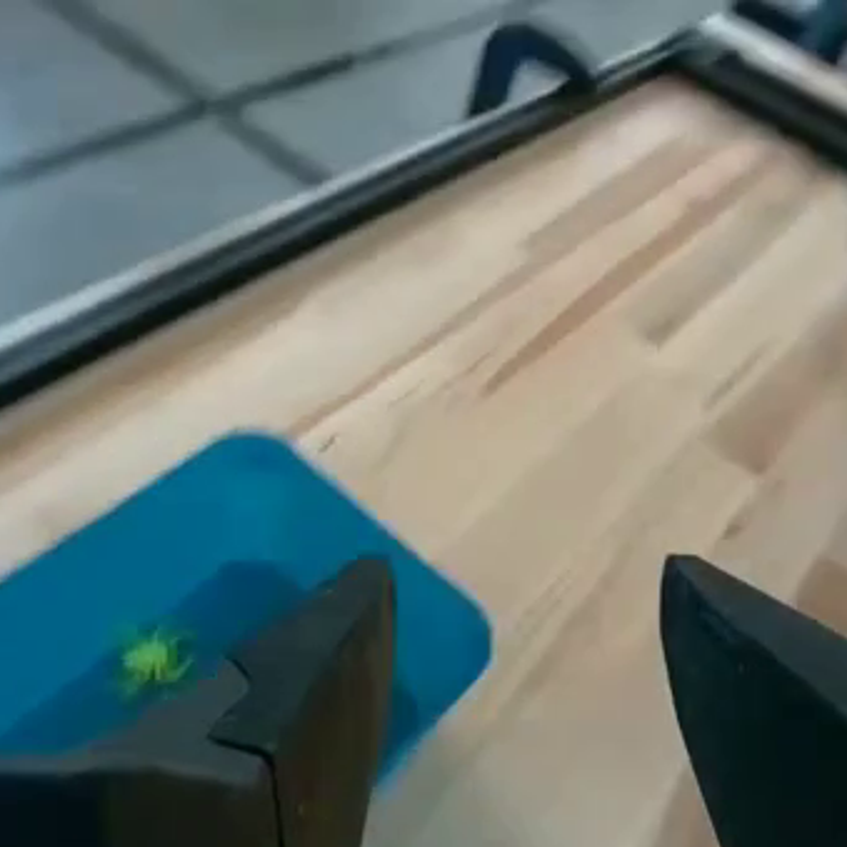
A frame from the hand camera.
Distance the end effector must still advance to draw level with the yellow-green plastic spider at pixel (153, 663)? Something like 162 millimeters.
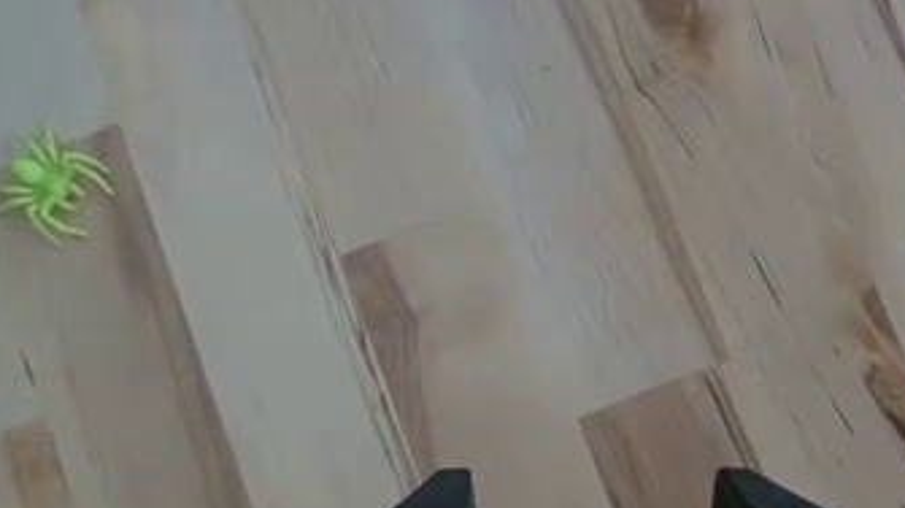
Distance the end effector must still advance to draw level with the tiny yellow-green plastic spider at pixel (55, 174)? Something like 144 millimeters.
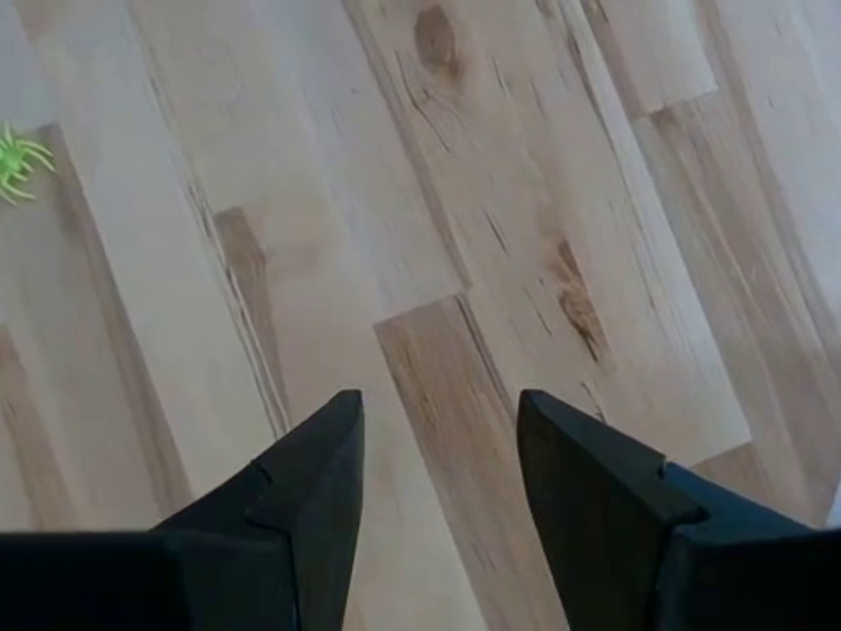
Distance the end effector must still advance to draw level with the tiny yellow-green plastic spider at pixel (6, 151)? Something like 134 millimeters.
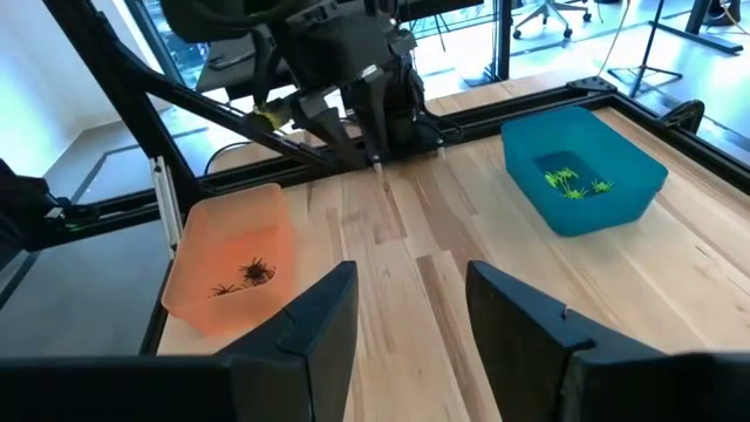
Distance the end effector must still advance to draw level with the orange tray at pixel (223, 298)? Something like 239 millimeters.
